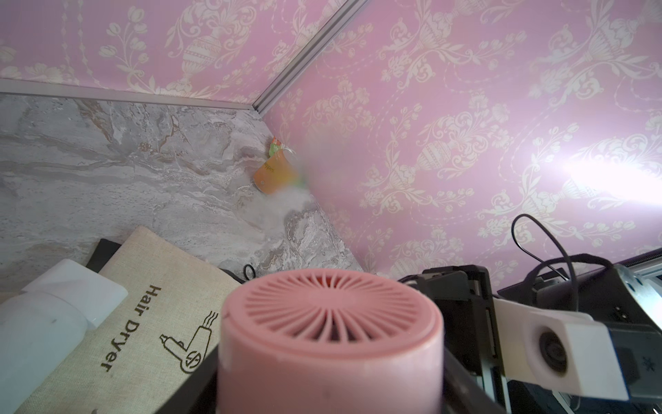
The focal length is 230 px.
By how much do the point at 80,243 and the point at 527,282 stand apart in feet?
1.774

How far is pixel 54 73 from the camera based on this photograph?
13.80 inches

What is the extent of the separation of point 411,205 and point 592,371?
2.324ft

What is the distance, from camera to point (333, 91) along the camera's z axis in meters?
0.768

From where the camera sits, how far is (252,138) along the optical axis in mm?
692

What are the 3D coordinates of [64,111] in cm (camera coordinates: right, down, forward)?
(-38.6, -12.5, 34.0)

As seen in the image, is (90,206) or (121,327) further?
(90,206)

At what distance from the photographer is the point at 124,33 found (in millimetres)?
365

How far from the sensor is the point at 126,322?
0.273 metres

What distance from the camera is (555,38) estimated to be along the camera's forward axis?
570 millimetres

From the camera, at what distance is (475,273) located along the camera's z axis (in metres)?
0.197

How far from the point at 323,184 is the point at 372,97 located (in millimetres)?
323

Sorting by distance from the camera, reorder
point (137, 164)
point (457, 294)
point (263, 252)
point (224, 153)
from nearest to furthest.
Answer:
1. point (457, 294)
2. point (137, 164)
3. point (263, 252)
4. point (224, 153)

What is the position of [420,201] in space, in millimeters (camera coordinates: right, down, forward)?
(311, -6, 782)

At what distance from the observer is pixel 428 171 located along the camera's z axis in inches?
29.48

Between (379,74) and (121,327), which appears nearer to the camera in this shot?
(121,327)

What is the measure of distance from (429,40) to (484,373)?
0.746 metres
